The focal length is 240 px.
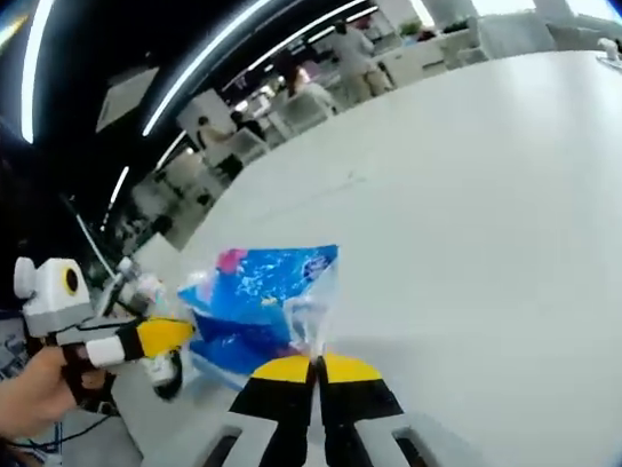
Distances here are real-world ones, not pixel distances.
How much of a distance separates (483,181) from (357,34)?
2.581 meters

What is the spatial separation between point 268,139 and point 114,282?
9.232ft

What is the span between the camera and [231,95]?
312.2 cm

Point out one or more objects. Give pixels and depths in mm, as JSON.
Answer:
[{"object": "bag", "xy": [260, 302], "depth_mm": 150}]

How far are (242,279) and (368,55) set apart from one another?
9.000 ft

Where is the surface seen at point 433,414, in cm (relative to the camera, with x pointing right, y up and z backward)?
(8.9, -13.0, -12.1)

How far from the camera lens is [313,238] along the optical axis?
372 millimetres

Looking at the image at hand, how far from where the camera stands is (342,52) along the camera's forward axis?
1.988 m

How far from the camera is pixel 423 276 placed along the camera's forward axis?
8.46 inches

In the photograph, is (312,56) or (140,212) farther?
(140,212)

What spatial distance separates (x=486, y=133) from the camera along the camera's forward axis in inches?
11.70

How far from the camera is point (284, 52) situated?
2.517m

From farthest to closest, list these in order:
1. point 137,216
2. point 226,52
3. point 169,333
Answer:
point 137,216 > point 226,52 > point 169,333

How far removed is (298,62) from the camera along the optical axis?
2.559 m

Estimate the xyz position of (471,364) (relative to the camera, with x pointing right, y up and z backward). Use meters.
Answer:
(0.120, -0.097, -0.131)

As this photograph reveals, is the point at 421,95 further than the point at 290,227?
Yes

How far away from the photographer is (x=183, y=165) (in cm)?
420.0

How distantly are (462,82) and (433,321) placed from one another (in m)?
0.683
